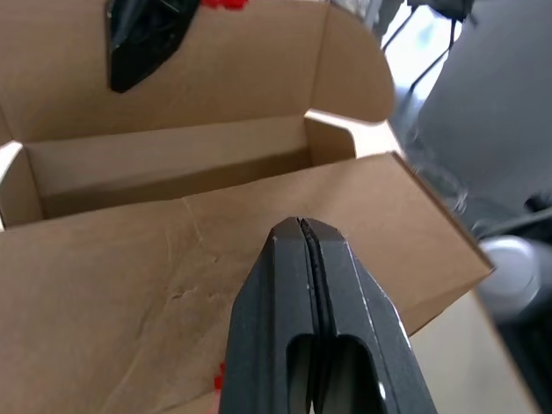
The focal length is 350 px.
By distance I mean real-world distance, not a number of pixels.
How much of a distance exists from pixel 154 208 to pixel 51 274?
0.118ft

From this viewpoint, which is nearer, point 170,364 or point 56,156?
point 170,364

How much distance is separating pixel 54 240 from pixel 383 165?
0.132 meters

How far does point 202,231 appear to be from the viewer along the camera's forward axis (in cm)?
10.7

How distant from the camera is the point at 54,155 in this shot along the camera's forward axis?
13.9cm

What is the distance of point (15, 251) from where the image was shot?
104 mm

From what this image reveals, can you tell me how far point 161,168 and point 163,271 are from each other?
0.073 metres

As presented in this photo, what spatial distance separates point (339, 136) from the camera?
0.625ft

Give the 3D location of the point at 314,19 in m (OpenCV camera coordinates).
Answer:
(0.019, -0.091, 0.167)

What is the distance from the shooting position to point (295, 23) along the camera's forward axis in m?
0.163

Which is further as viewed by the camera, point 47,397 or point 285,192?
point 285,192

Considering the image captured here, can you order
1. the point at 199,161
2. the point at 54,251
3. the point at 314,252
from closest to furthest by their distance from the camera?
the point at 314,252 → the point at 54,251 → the point at 199,161

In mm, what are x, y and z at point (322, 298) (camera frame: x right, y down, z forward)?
(8, 17, 63)

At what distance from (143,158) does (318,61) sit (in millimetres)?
99

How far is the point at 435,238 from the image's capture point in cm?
12.6

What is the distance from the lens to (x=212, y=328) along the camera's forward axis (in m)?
0.089

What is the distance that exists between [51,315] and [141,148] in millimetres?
83

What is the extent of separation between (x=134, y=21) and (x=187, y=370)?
113 mm

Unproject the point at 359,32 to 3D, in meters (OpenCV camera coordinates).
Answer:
(0.042, -0.088, 0.173)

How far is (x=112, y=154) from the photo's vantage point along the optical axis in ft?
0.484

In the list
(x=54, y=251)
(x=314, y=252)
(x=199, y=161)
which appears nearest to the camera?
(x=314, y=252)

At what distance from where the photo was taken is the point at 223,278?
0.318 ft

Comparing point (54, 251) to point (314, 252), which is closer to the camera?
point (314, 252)
